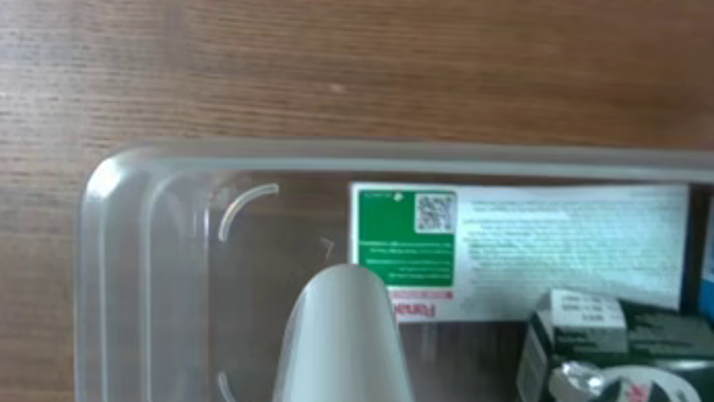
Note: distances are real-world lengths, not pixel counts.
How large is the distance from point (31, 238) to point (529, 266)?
0.193m

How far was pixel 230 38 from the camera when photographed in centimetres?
26.2

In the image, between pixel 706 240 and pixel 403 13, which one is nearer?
pixel 706 240

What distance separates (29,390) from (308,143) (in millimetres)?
154

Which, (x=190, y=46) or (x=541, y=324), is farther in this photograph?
(x=190, y=46)

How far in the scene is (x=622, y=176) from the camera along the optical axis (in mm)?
237

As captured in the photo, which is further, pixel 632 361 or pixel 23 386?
pixel 23 386

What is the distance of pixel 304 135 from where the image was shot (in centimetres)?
26.4

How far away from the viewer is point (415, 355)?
0.269 metres

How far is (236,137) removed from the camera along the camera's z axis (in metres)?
0.264

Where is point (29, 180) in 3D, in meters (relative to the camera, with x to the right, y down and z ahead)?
(-0.129, -0.008, 0.264)

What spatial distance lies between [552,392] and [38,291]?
0.662 feet

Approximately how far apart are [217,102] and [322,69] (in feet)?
0.141

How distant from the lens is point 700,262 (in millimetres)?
241

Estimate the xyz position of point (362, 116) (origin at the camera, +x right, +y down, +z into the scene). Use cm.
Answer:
(0.2, -3.2, 26.4)

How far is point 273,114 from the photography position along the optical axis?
0.264 meters

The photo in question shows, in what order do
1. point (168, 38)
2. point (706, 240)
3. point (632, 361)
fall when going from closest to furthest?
point (632, 361), point (706, 240), point (168, 38)

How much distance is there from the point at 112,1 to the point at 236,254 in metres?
0.108

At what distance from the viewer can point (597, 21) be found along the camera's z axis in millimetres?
263

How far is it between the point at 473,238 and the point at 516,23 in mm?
88

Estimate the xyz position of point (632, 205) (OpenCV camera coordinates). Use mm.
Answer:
(97, 2, 236)

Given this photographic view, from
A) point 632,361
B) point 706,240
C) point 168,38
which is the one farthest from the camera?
point 168,38

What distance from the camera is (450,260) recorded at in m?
0.235
